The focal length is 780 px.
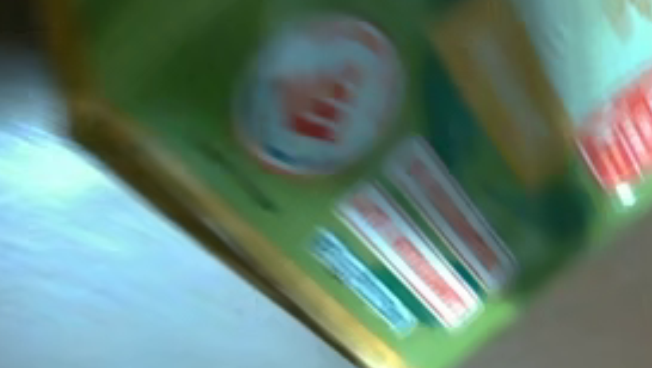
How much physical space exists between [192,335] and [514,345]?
0.238 ft

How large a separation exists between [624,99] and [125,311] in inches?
3.15

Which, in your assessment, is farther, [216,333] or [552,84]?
[216,333]

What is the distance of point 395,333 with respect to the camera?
8.6cm

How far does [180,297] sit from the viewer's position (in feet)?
0.411

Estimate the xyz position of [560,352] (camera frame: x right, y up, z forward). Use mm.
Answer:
(55, -40, 177)

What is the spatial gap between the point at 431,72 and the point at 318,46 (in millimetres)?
11

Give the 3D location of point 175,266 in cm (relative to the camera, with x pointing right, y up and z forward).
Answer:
(-2.1, -1.2, 12.1)

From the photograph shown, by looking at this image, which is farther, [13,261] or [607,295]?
[607,295]

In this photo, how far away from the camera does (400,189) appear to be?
0.075 metres

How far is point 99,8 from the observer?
6.7 cm

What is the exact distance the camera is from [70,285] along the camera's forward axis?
117mm

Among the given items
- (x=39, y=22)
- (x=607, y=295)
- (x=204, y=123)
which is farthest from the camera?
(x=607, y=295)

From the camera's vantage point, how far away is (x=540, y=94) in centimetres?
7.4

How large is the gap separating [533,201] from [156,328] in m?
0.069

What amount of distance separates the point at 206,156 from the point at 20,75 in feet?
0.126

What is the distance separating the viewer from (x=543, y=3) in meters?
0.069

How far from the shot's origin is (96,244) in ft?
0.375

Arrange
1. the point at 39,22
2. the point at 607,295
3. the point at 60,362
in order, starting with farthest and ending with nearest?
the point at 607,295 > the point at 60,362 > the point at 39,22

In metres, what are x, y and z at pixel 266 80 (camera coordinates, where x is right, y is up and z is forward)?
(-0.005, 0.009, 0.066)

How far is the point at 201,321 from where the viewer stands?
0.130 meters

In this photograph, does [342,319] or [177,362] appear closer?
[342,319]
